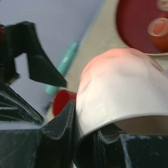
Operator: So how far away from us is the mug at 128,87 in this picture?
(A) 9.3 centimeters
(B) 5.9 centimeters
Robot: (A)
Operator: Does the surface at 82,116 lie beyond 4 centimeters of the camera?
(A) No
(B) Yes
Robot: (B)
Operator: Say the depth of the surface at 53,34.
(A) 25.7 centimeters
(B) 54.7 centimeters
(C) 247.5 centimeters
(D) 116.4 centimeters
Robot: (B)
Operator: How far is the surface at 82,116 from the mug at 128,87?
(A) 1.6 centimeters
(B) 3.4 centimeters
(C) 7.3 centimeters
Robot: (B)
